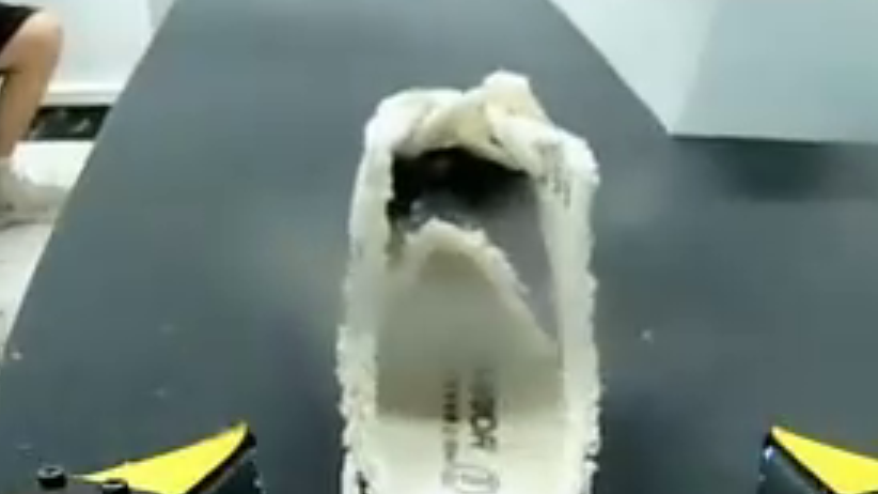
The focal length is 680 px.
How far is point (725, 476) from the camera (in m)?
0.241
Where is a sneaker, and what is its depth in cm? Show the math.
Location: (466, 357)
Edges: (337, 356), (594, 352)
Size in pixels = √((594 - 337)² + (356 - 352)²) = 257 px
Actual size ≈ 8.0 cm
Distance from the camera = focal length · actual size / size in pixels = 680 · 8.0 / 257 = 21.2 cm
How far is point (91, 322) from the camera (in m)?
0.241
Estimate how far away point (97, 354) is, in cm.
22.9
